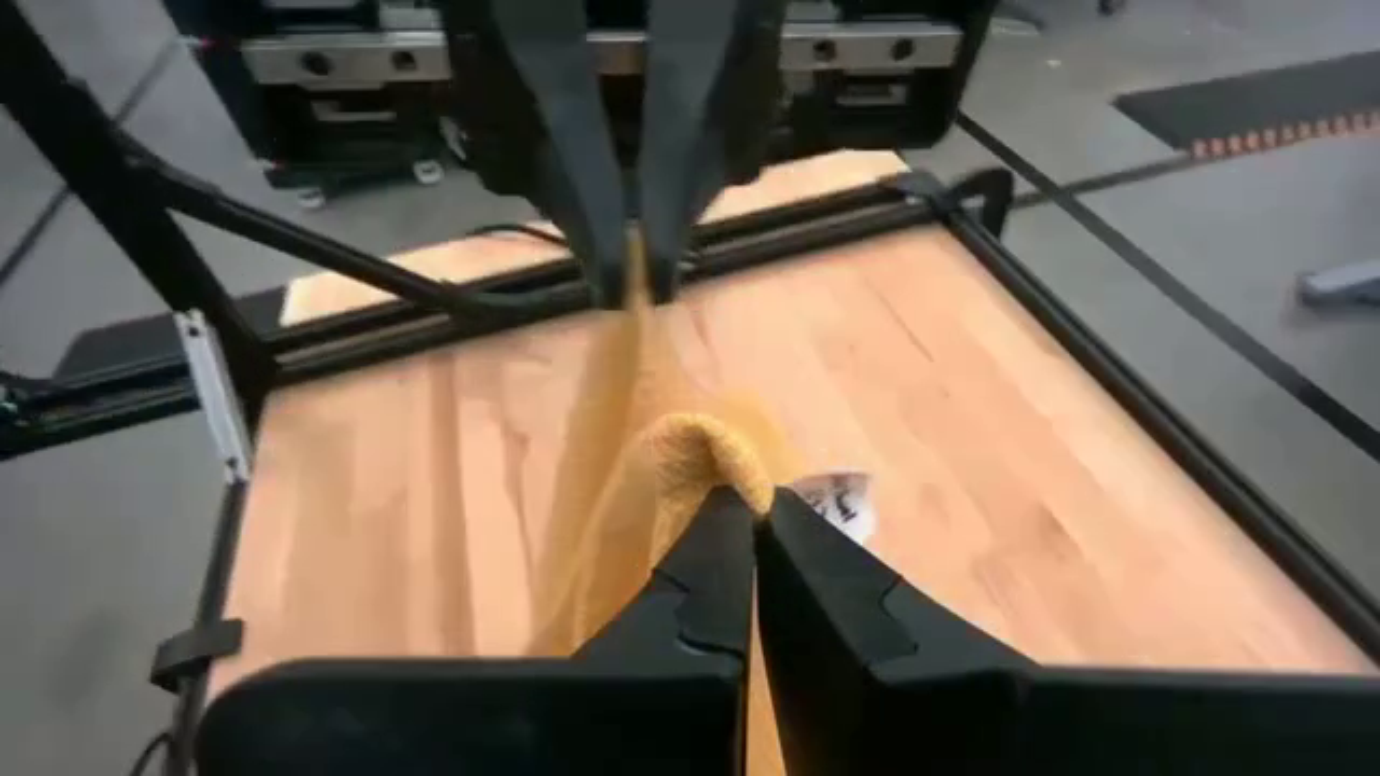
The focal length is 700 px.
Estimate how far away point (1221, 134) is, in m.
2.354
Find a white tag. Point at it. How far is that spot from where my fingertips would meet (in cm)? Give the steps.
Where the fingertips would meet: pixel (760, 511), depth ~ 10.9 cm
White tag: pixel (831, 492), depth ~ 53.1 cm
Forward = object depth - fingertip depth = 53.1 - 10.9 = 42.2 cm
Right of the fingertips ~ 9.4 cm
Down from the fingertips ~ 5.7 cm
Distance = sqrt(forward**2 + right**2 + down**2) = sqrt(42.2**2 + 9.4**2 + 5.7**2) = 43.6 cm
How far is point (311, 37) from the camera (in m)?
0.158
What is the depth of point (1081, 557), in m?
0.483
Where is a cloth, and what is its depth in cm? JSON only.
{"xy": [716, 451], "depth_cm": 10.5}
